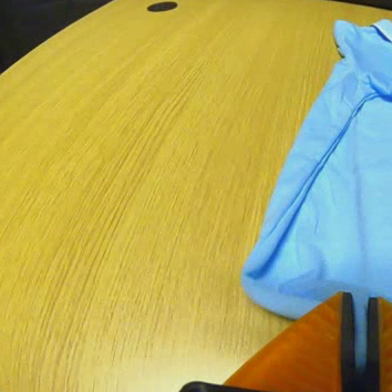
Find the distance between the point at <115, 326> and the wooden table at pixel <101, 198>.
My estimate is 10.7 centimetres.
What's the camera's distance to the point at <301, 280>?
It's 19.9 centimetres away.
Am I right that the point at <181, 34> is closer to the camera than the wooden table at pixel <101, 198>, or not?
no
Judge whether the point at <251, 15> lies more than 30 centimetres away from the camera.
yes
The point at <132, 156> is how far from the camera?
The depth is 29.2 centimetres.
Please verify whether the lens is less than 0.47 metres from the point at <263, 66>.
yes
